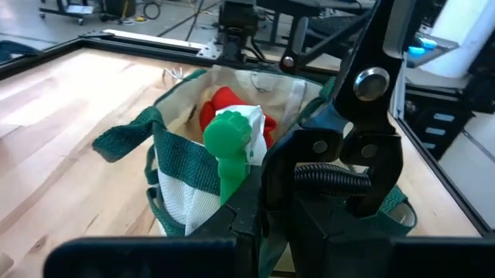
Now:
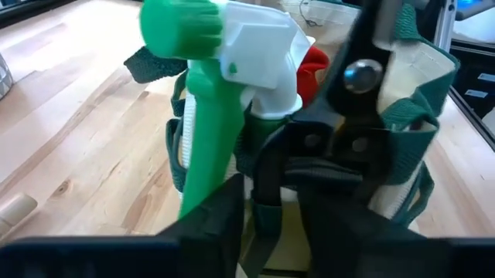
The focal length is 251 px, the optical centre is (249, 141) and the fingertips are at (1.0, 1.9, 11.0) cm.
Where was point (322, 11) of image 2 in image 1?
[269, 81]
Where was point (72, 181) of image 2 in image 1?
[49, 237]
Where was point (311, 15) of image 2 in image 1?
[260, 83]
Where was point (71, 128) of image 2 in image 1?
[51, 183]
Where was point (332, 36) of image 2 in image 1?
[278, 100]
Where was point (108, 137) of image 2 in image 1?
[88, 191]
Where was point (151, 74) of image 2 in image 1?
[121, 153]
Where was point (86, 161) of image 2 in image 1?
[64, 216]
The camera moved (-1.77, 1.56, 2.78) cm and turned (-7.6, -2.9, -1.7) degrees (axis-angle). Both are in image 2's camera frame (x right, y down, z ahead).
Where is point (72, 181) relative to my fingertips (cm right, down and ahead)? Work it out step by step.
Match in image 1: (49, 237)
Lens distortion: small, but the point shifts too little to triangulate reliably
Depth by eye ≈ 21.0 cm
Right of the camera ≈ -15.0 cm
Down from the camera ≈ 3.5 cm
Offset = (right, down, depth) − fingertips = (-15.0, 3.5, 21.0) − (1.0, 1.9, 11.0) = (-16.0, 1.6, 10.0) cm
Would closing now pinch that exact spot? no
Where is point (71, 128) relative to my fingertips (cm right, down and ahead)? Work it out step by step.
Match in image 1: (51, 183)
Lens distortion: small
Corrected for the turn = (51, 183) rotated by (7.6, 2.9, 1.7) degrees = (72, 143)
Parallax in y = 143 − 128 = 15 px
Pixels from centre = 143 − 141 = 2 px
Depth = (focal length × move down − pixels from centre × move ahead) / parallax = (251 × 1.56 − 2 × 2.78) / 15 = (391.56 − 5.56) / 15 = 386 / 15 = 25.7 cm
Right of the camera ≈ -18.5 cm
Down from the camera ≈ -1.3 cm
Offset = (right, down, depth) − fingertips = (-18.5, -1.3, 25.7) − (1.0, 1.9, 11.0) = (-19.5, -3.2, 14.7) cm
Would closing now pinch that exact spot? no
